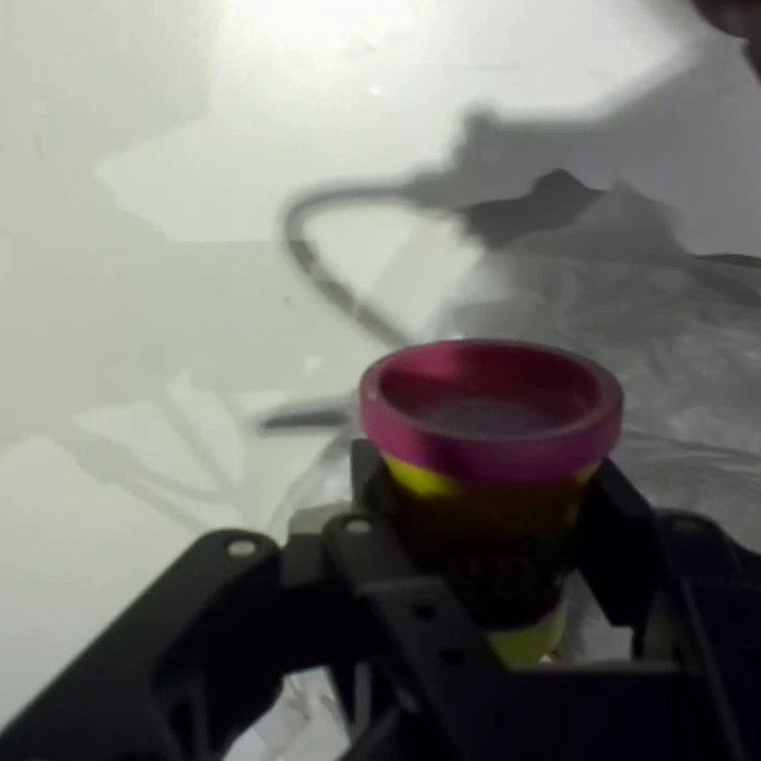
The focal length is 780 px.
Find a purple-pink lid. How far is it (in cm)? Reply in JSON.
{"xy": [490, 410], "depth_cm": 15.9}
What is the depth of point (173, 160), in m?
0.288
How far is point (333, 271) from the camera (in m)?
0.296
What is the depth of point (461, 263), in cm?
28.8
